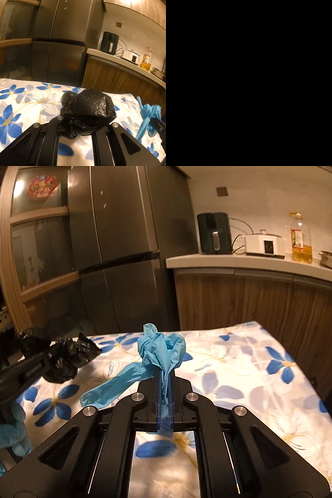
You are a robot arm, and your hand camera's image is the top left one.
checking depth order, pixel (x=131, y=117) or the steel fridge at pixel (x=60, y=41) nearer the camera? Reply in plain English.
Between pixel (x=131, y=117) and the steel fridge at pixel (x=60, y=41), the lens is nearest to pixel (x=131, y=117).
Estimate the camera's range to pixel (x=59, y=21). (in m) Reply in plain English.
From the viewpoint of this photo, pixel (x=59, y=21) is 0.563 m away.
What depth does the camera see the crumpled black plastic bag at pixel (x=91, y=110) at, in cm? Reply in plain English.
The distance from the camera to the crumpled black plastic bag at pixel (x=91, y=110) is 5.6 cm.
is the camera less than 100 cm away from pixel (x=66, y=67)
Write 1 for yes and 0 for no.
1
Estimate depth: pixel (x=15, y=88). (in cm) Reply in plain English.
Pixel (x=15, y=88) lies at roughly 21.3 cm from the camera.
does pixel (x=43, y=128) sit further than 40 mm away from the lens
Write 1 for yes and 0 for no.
1
